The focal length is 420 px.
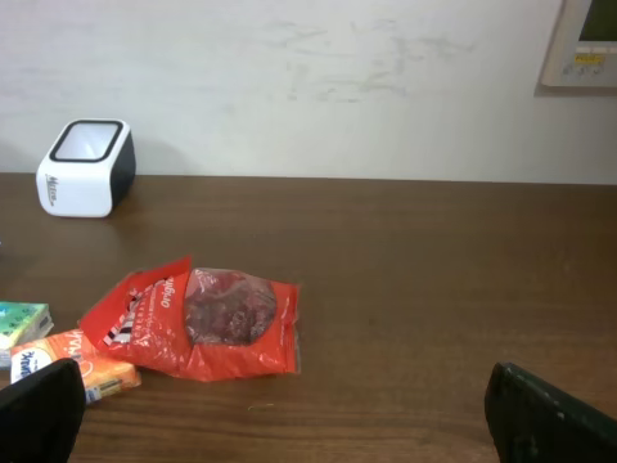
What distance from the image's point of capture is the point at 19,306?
0.32m

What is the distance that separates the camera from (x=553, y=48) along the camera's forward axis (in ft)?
1.79

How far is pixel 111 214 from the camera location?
1.663ft

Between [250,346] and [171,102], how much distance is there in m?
0.41

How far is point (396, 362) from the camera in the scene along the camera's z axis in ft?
1.07

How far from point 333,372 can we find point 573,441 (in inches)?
9.98

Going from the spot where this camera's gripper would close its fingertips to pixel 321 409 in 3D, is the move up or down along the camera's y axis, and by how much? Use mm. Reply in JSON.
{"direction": "down", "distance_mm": 86}

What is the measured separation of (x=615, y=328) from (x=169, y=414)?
14.64 inches

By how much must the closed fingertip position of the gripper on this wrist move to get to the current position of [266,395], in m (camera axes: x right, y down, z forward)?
(-0.023, 0.080, 0.195)

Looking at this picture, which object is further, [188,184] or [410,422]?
[188,184]

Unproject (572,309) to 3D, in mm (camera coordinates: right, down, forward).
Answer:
(239, 71, 392)

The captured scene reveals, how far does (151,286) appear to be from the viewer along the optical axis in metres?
0.31

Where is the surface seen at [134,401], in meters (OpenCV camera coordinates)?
(-0.120, 0.117, 0.279)

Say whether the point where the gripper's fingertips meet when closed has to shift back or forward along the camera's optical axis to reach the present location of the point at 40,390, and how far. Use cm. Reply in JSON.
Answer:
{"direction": "back", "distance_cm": 1.9}

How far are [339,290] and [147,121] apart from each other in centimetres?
38.5

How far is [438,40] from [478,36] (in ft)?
0.16

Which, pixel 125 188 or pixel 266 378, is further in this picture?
pixel 125 188

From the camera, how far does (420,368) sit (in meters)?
0.32

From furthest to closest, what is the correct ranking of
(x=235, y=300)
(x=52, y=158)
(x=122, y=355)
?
(x=52, y=158) → (x=235, y=300) → (x=122, y=355)

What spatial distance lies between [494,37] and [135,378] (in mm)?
564

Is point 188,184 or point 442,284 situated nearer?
point 442,284

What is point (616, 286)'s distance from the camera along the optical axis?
1.399ft

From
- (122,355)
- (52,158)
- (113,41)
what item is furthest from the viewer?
(113,41)

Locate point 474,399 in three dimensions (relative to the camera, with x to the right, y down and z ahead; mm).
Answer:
(116, 117, 299)

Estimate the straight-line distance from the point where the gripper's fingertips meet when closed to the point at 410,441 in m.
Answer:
0.21

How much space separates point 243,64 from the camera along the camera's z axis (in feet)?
1.80

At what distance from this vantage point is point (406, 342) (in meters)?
0.34
